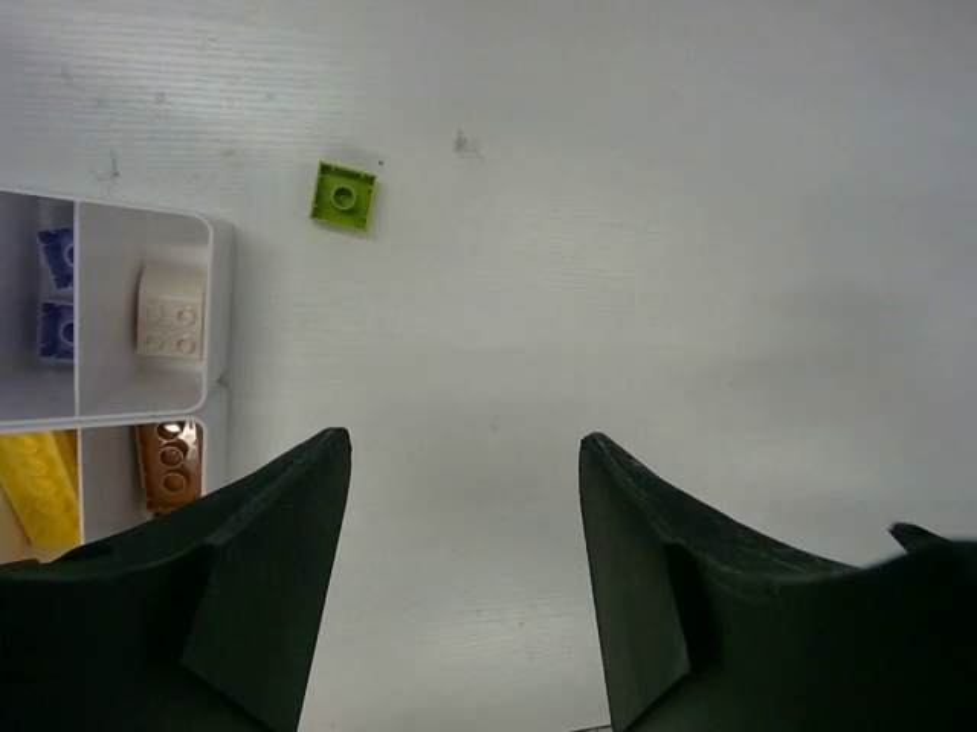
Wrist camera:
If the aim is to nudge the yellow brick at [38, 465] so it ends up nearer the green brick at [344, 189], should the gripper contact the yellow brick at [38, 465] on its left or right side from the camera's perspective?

left

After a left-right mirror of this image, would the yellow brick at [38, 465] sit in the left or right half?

right

